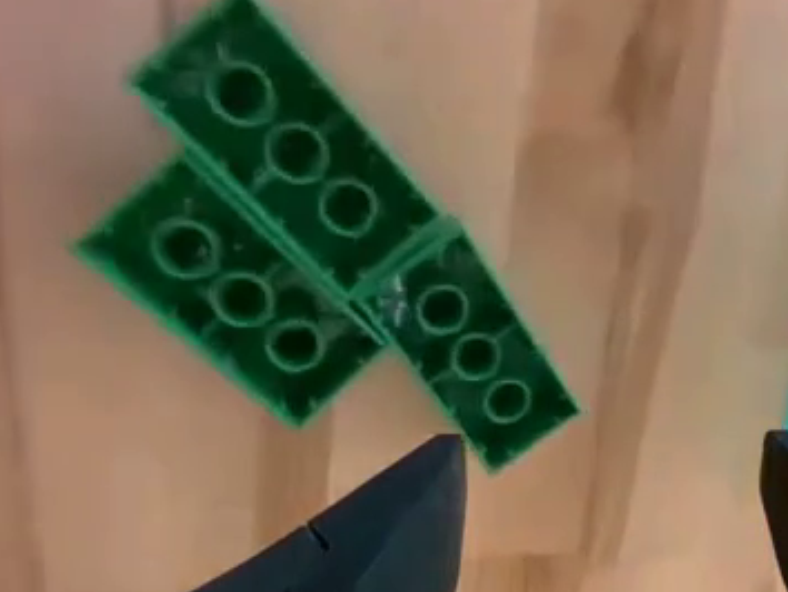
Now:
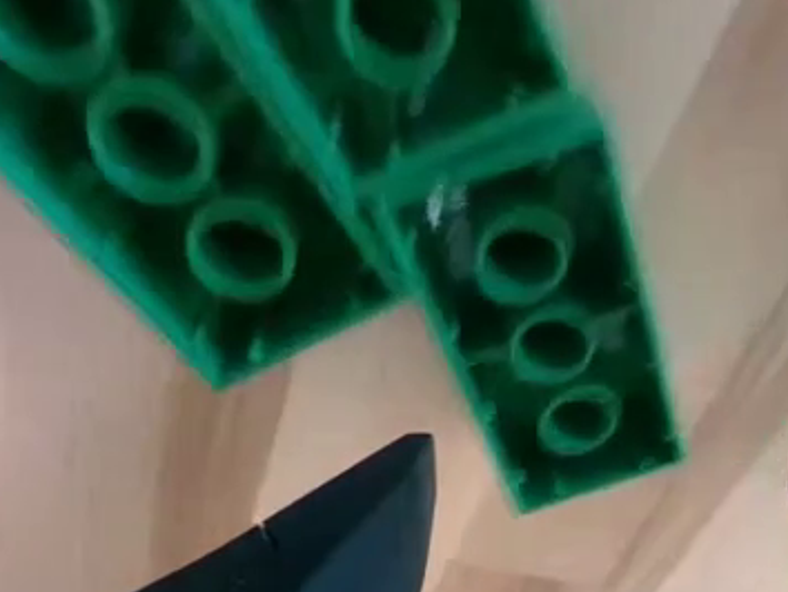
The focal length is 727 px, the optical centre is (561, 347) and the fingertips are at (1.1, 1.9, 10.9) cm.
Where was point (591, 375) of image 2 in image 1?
[504, 368]
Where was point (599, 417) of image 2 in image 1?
[519, 393]
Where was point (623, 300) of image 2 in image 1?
[509, 310]
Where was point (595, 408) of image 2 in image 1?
[514, 387]
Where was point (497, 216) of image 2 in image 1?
[421, 292]
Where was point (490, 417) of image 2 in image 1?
[452, 412]
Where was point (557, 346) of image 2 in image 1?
[479, 355]
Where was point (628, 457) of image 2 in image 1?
[545, 418]
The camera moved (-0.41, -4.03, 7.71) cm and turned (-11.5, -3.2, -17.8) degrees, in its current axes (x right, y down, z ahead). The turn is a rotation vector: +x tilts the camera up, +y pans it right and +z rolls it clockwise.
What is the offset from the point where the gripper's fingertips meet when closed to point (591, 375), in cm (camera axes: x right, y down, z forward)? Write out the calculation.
Same point in image 1: (504, 368)
Lens distortion: small
Corrected for the turn = (504, 368) rotated by (11.5, 3.2, 17.8) degrees = (563, 211)
Disparity in y = 211 − 375 = -164 px
Pixels from centre = 211 − 347 = -136 px
Depth = (focal length × move down − pixels from centre × move ahead) / disparity = (727 × (-4.03) − (-136) × 7.71) / (-164) = (-2929.81 − (-1048.56)) / (-164) = -1881.25 / (-164) = 11.5 cm
Right of the camera = (x − centre x) × depth / focal length = (591 − 561) × 11.5 / 727 = 0.5 cm
Down from the camera = (y − centre y) × depth / focal length = (375 − 347) × 11.5 / 727 = 0.4 cm
Offset = (right, down, depth) − fingertips = (0.5, 0.4, 11.5) − (1.1, 1.9, 10.9) = (-0.6, -1.5, 0.6) cm
Between the fingers? maybe
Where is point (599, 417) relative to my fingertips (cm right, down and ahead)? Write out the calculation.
Same point in image 1: (519, 393)
Lens distortion: small
Corrected for the turn = (519, 393) rotated by (11.5, 3.2, 17.8) degrees = (569, 240)
Disparity in y = 240 − 417 = -177 px
Pixels from centre = 240 − 347 = -107 px
Depth = (focal length × move down − pixels from centre × move ahead) / disparity = (727 × (-4.03) − (-107) × 7.71) / (-177) = (-2929.81 − (-824.97)) / (-177) = -2104.84 / (-177) = 11.9 cm
Right of the camera = (x − centre x) × depth / focal length = (599 − 561) × 11.9 / 727 = 0.6 cm
Down from the camera = (y − centre y) × depth / focal length = (417 − 347) × 11.9 / 727 = 1.1 cm
Offset = (right, down, depth) − fingertips = (0.6, 1.1, 11.9) − (1.1, 1.9, 10.9) = (-0.5, -0.8, 1.0) cm
Between the fingers? maybe
